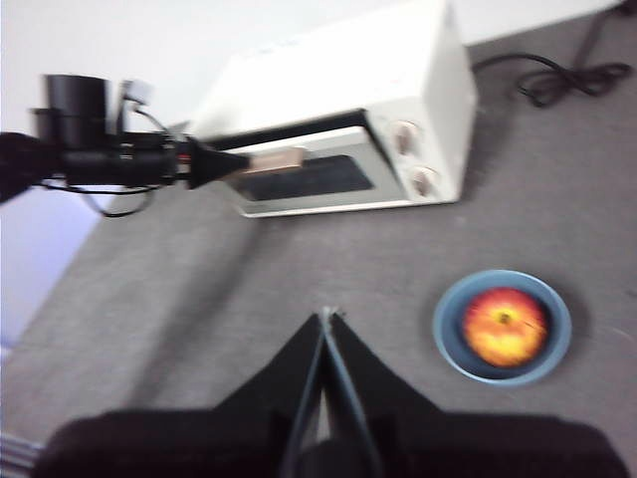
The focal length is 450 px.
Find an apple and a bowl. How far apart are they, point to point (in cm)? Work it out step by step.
Apple: at (502, 327), depth ≈ 43.0 cm
Bowl: at (447, 333), depth ≈ 47.0 cm
Difference in the image plane ≈ 4.4 cm
Depth difference = 47.0 - 43.0 = 4.0 cm
Straight-line distance = √(difference in the image plane² + depth difference²) = √(4.4² + 4.0²) = 5.9 cm
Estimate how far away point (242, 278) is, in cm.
71.3
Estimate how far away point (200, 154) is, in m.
0.533
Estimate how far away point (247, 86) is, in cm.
65.2
